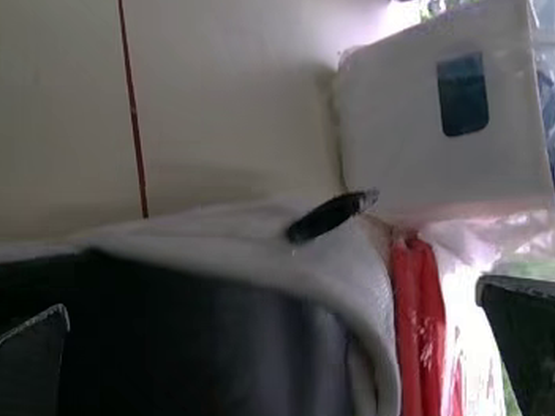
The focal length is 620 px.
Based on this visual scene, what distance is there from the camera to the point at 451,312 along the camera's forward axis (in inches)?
13.71

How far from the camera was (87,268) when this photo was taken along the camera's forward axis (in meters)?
0.13

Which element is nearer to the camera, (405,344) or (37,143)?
(37,143)

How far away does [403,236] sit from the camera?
350 millimetres

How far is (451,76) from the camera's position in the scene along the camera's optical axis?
296mm

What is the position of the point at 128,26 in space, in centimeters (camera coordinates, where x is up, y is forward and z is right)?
(5.1, 17.4, -4.2)

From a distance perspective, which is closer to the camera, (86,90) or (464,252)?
(86,90)

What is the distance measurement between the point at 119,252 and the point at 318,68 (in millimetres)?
200

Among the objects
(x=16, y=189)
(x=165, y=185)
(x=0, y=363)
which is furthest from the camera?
(x=165, y=185)

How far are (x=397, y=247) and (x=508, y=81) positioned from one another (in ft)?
0.33

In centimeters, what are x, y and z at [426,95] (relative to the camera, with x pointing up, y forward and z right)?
(5.1, 30.1, 6.8)

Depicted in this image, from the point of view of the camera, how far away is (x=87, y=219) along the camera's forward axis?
150 mm

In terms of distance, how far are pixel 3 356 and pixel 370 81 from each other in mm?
265

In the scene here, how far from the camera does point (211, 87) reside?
0.21 meters

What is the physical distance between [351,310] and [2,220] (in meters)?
0.09

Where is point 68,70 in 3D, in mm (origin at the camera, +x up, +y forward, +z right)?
(34, 150, -51)

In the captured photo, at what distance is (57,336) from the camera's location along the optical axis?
102mm

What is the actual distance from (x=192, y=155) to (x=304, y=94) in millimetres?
113

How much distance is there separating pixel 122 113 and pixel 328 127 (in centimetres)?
16.8

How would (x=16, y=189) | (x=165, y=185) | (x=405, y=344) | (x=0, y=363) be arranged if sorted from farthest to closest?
(x=405, y=344) → (x=165, y=185) → (x=16, y=189) → (x=0, y=363)

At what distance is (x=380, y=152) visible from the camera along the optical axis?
1.030 ft

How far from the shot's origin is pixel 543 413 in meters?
0.09

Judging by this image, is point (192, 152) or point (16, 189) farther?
point (192, 152)
